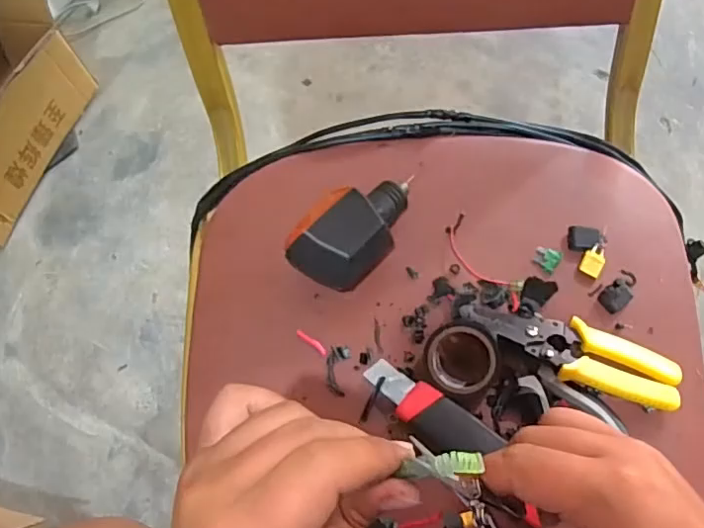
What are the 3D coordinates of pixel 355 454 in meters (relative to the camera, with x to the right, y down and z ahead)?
(0.001, 0.065, 0.200)

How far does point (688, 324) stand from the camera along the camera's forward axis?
40.3cm

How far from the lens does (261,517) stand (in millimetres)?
183

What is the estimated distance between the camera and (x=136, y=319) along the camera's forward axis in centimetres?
94.6

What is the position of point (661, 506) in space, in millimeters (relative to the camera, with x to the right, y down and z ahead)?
(116, 88, 193)

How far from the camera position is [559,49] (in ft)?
3.457

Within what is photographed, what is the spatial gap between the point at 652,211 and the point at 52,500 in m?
0.925

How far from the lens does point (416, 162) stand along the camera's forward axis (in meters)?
0.478

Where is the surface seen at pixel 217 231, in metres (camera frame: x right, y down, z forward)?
(-0.107, -0.028, 0.479)

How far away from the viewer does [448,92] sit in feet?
3.412

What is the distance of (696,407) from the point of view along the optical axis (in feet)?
1.232

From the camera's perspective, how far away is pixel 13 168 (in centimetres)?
100.1

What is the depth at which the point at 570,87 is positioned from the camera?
1023 mm
